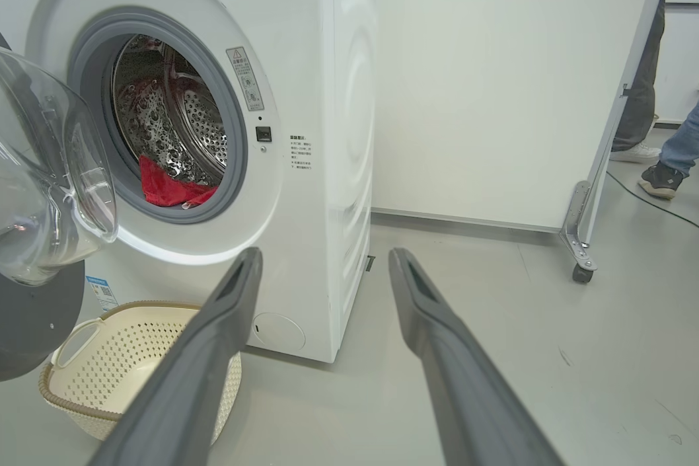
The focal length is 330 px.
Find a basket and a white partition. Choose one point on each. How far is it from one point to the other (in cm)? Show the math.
Basket: pixel (88, 386), depth ≈ 55.9 cm
White partition: pixel (498, 102), depth ≈ 83.2 cm
Difference in the image plane ≈ 106.1 cm
Depth difference = 83.2 − 55.9 = 27.3 cm
Total distance = √(difference in the image plane² + depth difference²) = √(106.1² + 27.3²) = 109.6 cm
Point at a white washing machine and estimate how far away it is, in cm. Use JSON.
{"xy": [312, 189], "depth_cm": 45.8}
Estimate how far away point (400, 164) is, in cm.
98.3
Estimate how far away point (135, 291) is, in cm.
70.0
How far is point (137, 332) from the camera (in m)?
0.647
